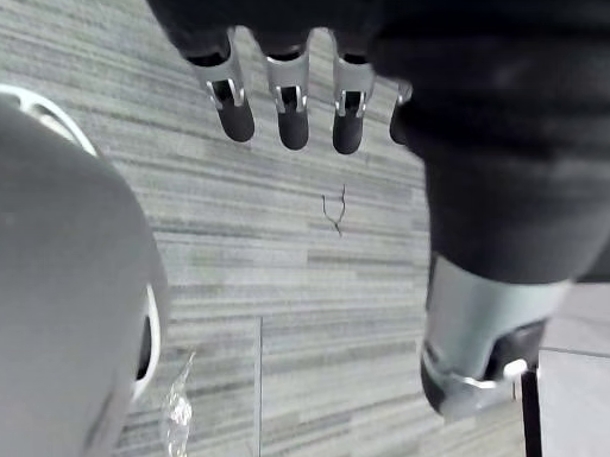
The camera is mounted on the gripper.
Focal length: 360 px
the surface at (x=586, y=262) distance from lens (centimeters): 8.9
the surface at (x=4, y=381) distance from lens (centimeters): 12.7
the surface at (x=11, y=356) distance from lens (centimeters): 12.9
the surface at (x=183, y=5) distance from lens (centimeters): 7.0
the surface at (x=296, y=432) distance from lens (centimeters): 62.2
